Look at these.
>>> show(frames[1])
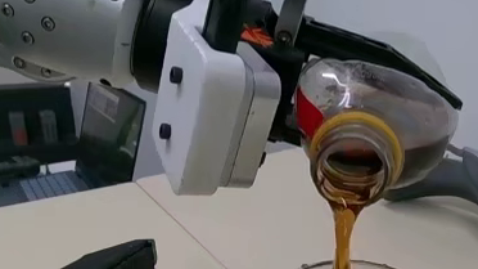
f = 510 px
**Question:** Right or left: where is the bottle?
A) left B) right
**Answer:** B)

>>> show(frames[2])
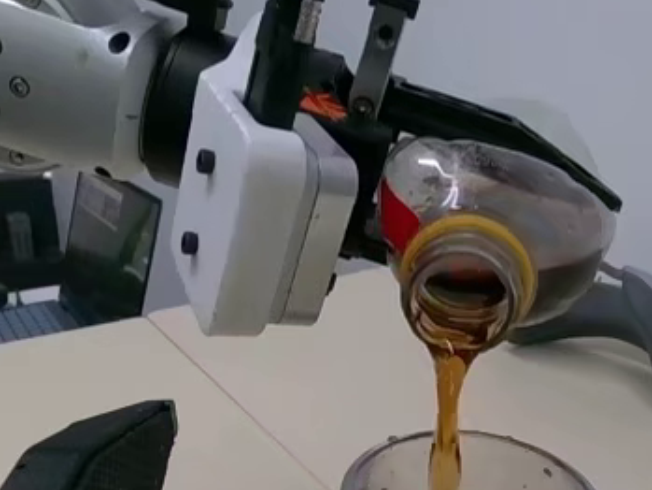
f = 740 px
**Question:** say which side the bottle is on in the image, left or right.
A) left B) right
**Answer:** B)

